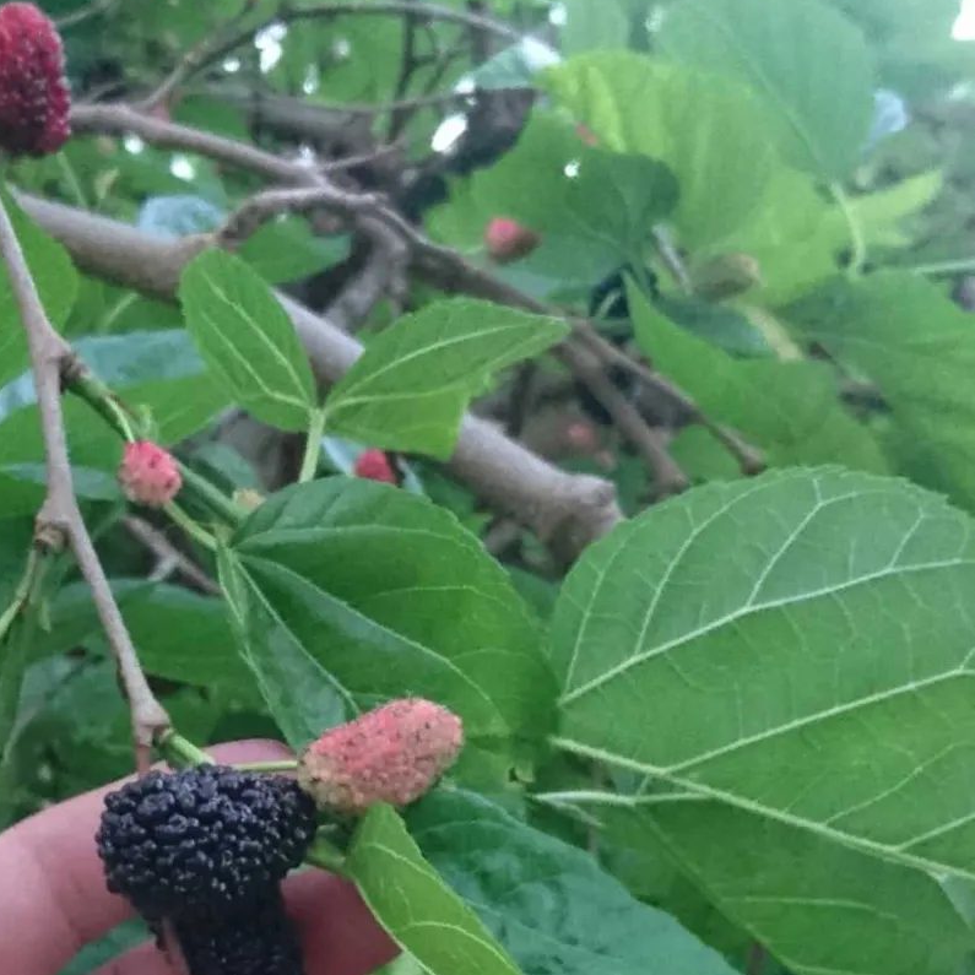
The true width of the black ripe mulberry @ (202, 841) is 16 millimeters.
The true width of the pink unripe mulberry @ (382, 757) is 11 millimeters.
Judging from the image, the pink unripe mulberry @ (382, 757) is about 18 millimeters long.
The direct distance between the black ripe mulberry @ (202, 841) and the pink unripe mulberry @ (382, 757) works out to 21 millimeters.
